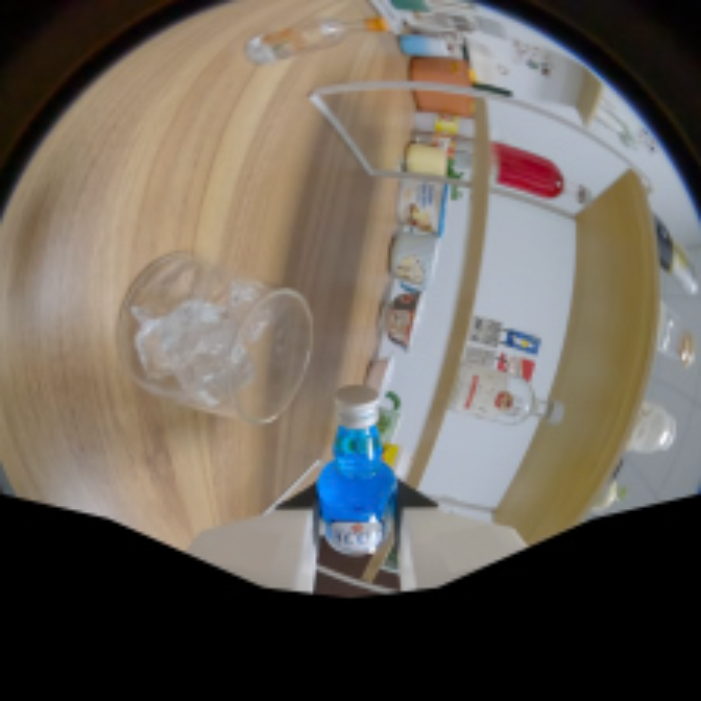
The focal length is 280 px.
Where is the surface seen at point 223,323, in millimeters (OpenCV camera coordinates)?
(-48, -11, 95)

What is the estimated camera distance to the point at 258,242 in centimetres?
19.0

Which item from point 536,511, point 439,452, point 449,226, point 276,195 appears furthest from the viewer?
point 439,452

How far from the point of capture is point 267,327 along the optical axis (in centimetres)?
14.5

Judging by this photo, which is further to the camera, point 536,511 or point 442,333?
point 442,333

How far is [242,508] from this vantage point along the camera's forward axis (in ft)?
0.813

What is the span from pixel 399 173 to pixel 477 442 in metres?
2.087

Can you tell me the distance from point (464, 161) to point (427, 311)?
110.3 centimetres

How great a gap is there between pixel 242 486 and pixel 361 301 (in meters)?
0.342

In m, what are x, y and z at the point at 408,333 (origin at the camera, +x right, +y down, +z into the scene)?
(0.116, -0.038, 0.542)

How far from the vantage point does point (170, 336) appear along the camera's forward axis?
99mm

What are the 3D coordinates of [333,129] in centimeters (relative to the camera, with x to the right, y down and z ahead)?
(-1.9, -24.3, 22.2)

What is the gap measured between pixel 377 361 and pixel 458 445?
5.637 ft

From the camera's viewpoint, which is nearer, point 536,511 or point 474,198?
point 474,198

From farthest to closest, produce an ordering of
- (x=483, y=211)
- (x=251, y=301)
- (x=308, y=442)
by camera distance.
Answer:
(x=308, y=442)
(x=483, y=211)
(x=251, y=301)

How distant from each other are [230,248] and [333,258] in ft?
0.564

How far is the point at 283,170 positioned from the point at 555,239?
2.188 m

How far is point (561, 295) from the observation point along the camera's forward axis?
1548mm

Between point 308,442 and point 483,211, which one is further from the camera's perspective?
point 308,442

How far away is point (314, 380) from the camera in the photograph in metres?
0.358

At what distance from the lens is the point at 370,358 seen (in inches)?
24.84

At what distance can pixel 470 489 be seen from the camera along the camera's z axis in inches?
78.17

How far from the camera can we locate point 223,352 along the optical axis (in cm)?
9.4
